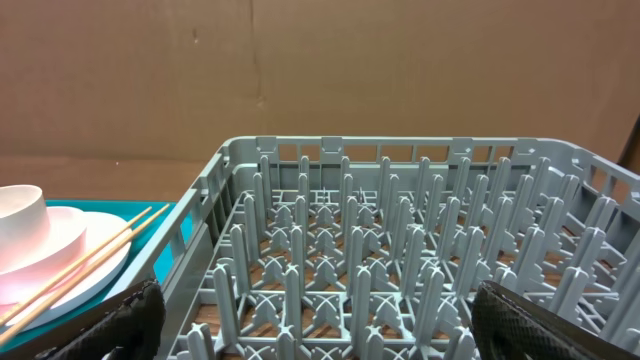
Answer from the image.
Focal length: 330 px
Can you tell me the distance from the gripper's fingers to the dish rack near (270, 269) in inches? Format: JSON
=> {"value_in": 9.7}
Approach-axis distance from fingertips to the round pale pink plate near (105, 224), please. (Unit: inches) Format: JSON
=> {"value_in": 10.4}
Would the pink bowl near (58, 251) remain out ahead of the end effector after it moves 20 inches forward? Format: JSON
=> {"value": false}
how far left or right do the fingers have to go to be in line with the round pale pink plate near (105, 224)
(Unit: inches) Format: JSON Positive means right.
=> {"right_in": -10.3}
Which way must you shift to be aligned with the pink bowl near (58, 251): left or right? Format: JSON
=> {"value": "left"}
